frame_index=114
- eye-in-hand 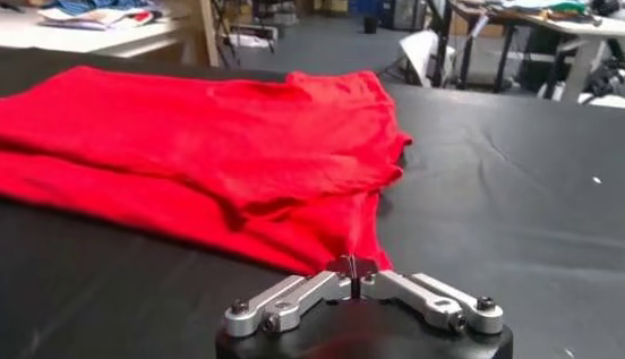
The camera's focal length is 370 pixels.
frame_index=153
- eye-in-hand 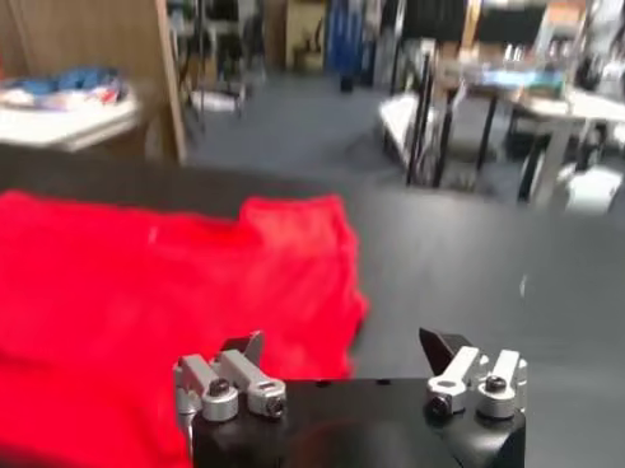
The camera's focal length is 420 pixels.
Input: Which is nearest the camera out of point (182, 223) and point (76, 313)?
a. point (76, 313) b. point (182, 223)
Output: a.
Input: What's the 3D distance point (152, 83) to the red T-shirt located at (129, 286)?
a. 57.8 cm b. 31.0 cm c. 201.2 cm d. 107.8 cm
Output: d.
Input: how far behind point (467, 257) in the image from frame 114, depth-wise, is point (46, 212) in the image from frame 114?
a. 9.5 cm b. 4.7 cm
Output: b.
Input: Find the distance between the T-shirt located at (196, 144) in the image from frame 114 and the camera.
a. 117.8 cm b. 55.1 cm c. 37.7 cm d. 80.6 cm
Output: c.
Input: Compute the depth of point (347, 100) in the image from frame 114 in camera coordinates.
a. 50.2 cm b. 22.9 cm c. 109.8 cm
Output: a.
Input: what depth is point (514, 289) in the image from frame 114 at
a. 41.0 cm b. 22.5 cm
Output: b.
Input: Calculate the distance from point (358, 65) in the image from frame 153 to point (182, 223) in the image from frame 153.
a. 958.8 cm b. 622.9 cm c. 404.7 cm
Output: b.
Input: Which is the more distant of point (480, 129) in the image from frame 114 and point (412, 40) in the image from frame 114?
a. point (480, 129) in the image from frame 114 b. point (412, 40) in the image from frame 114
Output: b.
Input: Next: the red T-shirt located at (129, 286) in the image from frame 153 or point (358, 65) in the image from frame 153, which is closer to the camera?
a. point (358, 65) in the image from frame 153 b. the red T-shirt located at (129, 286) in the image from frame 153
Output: b.
